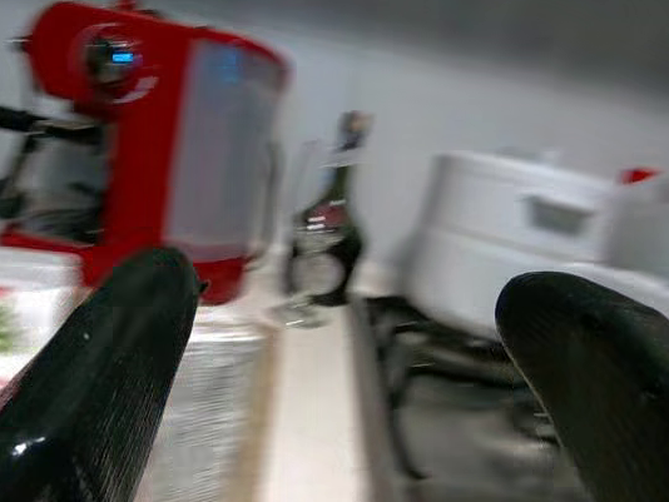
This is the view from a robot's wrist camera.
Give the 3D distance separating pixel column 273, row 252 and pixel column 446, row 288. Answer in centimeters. approx 28.2 centimeters
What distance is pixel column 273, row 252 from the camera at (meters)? That's 0.700 meters.
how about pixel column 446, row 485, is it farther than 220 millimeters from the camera Yep
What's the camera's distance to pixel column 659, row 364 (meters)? About 0.065 meters from the camera.
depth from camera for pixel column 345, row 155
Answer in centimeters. Approximately 60.3 centimeters.
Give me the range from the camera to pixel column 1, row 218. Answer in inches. About 20.6 inches from the camera.
